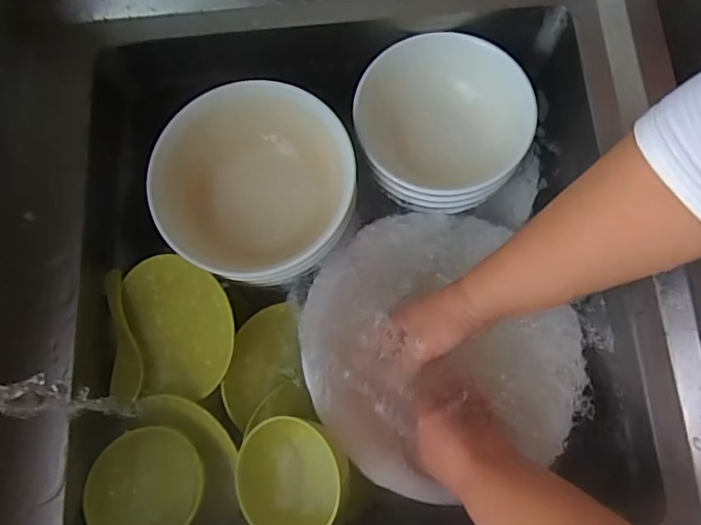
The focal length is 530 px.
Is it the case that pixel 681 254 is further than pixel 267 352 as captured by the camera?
No

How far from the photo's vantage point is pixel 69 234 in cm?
51.2

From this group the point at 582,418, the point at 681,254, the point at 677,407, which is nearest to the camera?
the point at 681,254

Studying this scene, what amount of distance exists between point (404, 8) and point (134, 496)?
548 millimetres

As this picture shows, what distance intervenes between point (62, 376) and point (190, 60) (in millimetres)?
365

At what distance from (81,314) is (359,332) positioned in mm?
291

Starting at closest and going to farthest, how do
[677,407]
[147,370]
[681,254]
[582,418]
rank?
[681,254] → [677,407] → [582,418] → [147,370]

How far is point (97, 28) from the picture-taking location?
0.561m

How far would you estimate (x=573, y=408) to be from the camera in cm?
50.1

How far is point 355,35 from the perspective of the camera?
0.577m

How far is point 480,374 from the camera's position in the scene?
51.8 centimetres

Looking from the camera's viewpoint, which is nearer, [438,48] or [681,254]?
[681,254]

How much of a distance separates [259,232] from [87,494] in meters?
0.297

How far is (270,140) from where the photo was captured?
56.9cm

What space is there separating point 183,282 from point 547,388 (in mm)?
372

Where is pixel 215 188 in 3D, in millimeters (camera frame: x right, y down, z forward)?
(-146, -79, 571)

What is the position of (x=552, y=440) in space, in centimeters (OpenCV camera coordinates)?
(18.8, 16.5, 49.4)

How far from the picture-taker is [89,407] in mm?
399

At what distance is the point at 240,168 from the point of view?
1.891 ft

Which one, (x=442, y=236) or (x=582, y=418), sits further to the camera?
(x=442, y=236)

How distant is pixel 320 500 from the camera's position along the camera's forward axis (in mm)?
496

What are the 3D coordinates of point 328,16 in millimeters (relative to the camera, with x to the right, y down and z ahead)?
(-23, -257, 555)

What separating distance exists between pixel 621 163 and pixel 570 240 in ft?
0.211
